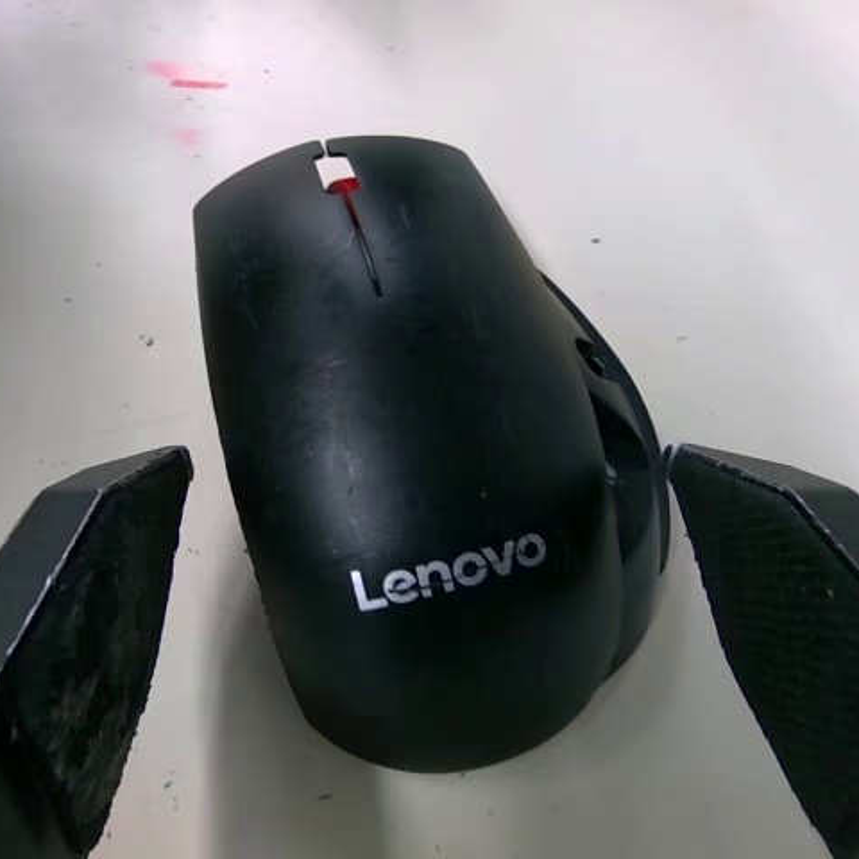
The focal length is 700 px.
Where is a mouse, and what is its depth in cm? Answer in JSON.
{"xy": [439, 437], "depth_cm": 9.9}
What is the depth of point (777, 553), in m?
0.073
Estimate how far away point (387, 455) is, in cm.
9.8
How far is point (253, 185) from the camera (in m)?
0.132
